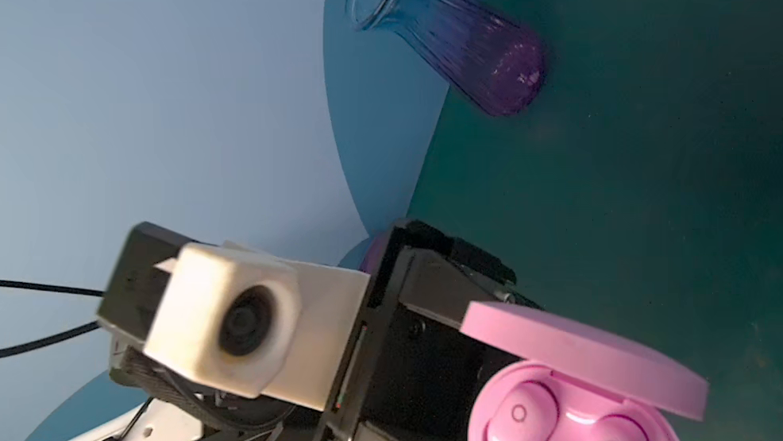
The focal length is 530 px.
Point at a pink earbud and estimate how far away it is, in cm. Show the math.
Pixel: (521, 427)
Endpoints: (498, 407), (546, 440)
Size in the image = √((546 − 498)² + (440 − 407)²) = 58 px
Actual size ≈ 1.4 cm
Depth = focal length × actual size / size in the image = 530 × 1.4 / 58 = 12.8 cm
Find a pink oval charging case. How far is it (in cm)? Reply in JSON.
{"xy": [606, 377], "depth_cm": 10.8}
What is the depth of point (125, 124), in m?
0.607
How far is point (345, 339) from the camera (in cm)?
19.9
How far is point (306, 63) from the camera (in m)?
0.698
